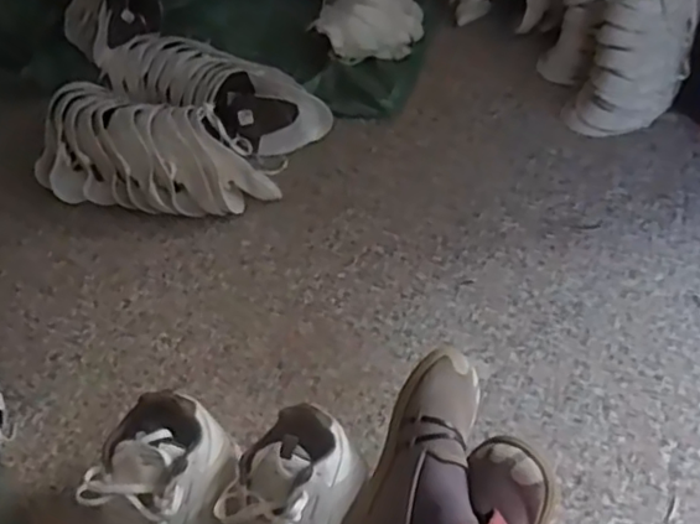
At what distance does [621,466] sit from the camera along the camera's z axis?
881mm

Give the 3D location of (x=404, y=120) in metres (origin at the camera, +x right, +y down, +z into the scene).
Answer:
(0.107, -0.276, 1.414)

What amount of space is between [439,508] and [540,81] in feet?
3.470

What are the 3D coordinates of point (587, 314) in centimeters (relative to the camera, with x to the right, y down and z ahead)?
(34.2, 7.5, 105.0)

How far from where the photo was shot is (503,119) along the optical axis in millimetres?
1395

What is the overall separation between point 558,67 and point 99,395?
107.6cm

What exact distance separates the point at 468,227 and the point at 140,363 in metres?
0.558

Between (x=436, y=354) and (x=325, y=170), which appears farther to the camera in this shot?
(x=325, y=170)

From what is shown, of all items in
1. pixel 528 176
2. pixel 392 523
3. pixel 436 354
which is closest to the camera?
pixel 392 523

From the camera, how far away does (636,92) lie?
1.319 metres

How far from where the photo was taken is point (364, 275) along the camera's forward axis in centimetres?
113.1

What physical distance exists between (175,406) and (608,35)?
3.296ft

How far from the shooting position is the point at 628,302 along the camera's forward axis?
105.9cm

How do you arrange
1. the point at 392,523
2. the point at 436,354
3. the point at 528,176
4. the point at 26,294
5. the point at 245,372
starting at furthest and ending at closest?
1. the point at 528,176
2. the point at 26,294
3. the point at 245,372
4. the point at 436,354
5. the point at 392,523

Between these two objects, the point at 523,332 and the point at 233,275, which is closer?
the point at 523,332

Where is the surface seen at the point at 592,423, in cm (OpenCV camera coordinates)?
(30.7, 20.4, 92.4)

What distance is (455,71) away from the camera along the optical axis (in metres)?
1.528

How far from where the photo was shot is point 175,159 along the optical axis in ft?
3.938

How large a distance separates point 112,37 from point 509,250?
41.70 inches

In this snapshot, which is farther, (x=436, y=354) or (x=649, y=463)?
(x=649, y=463)

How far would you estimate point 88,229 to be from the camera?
1.237 meters

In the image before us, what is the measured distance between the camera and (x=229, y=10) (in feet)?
5.410

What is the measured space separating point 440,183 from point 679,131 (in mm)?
465
